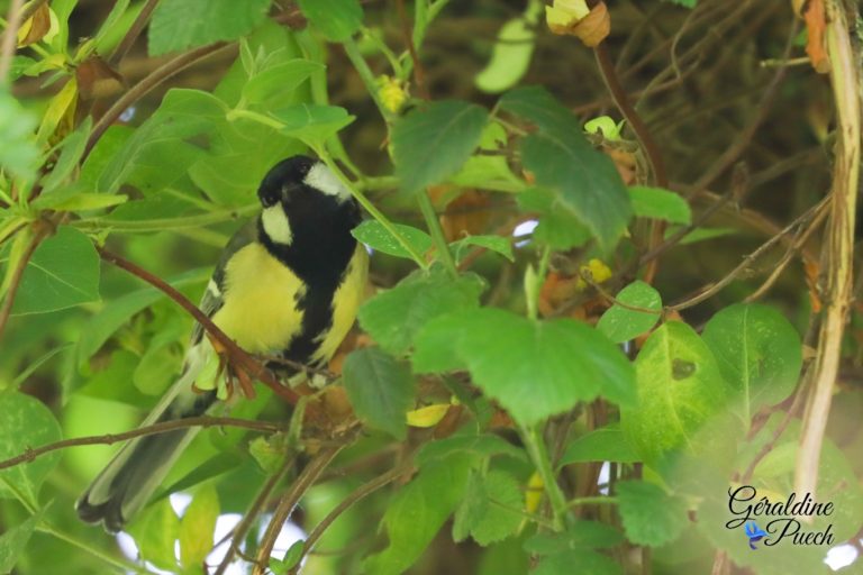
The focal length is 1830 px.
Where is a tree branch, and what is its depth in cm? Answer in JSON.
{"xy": [209, 327], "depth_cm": 52.3}
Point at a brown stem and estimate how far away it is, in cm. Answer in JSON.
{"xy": [643, 139], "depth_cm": 54.6}
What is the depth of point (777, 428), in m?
0.473
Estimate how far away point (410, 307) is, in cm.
43.6
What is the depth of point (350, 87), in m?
0.761
